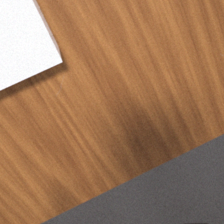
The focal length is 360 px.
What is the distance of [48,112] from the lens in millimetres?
284

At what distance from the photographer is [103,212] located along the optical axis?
1.383m

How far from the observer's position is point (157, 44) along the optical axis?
0.275m

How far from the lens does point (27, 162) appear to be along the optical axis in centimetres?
30.3

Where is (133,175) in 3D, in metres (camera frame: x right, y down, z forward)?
(0.020, 0.059, 0.336)

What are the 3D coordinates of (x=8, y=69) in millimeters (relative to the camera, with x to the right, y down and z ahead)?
(-67, -27, 228)

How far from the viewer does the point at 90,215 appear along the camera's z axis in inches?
54.14

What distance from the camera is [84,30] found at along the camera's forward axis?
25.7 cm

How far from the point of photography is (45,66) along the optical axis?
0.764 ft

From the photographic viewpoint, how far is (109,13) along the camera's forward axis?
255mm

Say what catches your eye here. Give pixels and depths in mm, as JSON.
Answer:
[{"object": "block", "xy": [1, 38], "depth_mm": 217}]
